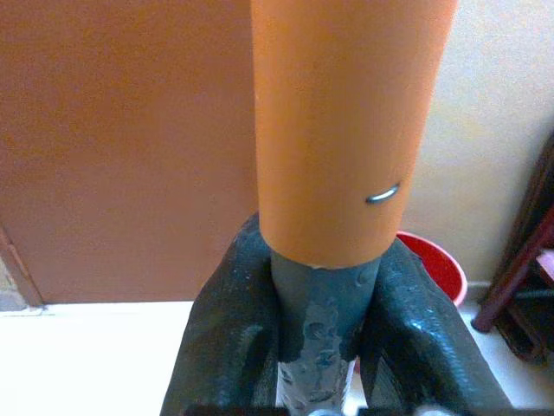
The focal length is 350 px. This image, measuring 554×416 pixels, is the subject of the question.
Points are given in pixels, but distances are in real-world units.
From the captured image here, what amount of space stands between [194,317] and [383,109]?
4.7cm

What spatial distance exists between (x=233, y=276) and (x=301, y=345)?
0.021 meters

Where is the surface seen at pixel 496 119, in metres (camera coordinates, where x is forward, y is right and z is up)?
(0.777, 0.478, 0.197)

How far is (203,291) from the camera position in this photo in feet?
0.218

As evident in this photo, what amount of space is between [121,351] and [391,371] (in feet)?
3.189

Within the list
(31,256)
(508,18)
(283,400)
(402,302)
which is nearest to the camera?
(402,302)

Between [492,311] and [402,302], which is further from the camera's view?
[492,311]

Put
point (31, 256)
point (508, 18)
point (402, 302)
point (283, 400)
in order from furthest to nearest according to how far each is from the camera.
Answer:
point (31, 256), point (508, 18), point (283, 400), point (402, 302)

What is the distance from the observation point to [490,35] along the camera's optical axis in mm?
658

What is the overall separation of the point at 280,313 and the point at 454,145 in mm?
851

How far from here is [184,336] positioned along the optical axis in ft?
0.198

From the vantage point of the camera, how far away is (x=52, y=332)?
0.903 meters

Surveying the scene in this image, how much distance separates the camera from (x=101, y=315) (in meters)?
0.945

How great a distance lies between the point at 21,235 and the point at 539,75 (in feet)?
3.920

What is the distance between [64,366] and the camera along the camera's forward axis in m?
0.842

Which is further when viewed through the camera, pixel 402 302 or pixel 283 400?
pixel 283 400

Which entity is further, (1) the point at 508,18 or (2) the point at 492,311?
(2) the point at 492,311

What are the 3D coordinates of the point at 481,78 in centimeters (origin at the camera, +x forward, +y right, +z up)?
(71.1, 40.8, 26.4)

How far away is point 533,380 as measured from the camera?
35.01 inches

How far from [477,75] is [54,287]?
111.1 centimetres

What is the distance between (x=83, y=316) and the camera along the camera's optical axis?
0.940 metres

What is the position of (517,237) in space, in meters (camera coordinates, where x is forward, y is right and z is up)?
(0.876, 0.592, -0.075)

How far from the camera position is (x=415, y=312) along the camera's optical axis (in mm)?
60
